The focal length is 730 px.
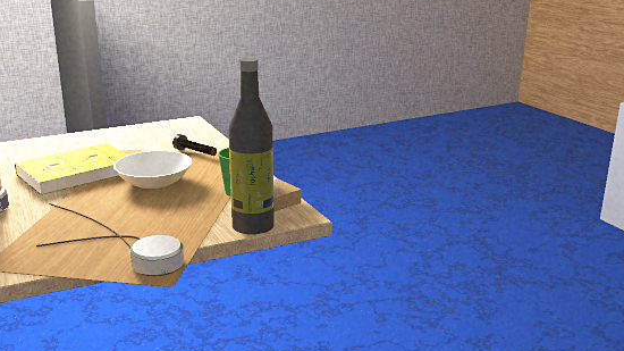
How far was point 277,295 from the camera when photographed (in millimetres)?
2880

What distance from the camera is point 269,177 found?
1.261 metres

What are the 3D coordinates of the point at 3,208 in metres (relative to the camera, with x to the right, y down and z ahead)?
(-0.589, 0.062, 1.356)

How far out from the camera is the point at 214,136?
1799 mm

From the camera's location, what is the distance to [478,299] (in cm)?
288.5

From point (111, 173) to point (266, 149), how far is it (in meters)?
0.456

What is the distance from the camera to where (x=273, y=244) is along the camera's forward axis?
1293 mm

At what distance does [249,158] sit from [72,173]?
46.1 cm

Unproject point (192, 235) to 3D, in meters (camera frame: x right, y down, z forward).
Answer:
(-0.210, 0.106, 1.269)

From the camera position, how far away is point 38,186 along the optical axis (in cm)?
144.3

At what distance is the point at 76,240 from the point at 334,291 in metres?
1.787

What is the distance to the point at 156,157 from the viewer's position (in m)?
1.561

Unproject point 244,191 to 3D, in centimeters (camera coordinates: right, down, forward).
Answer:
(-11.6, 2.7, 125.2)

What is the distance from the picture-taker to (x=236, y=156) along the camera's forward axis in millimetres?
1236

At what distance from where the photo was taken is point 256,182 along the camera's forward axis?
1.247m
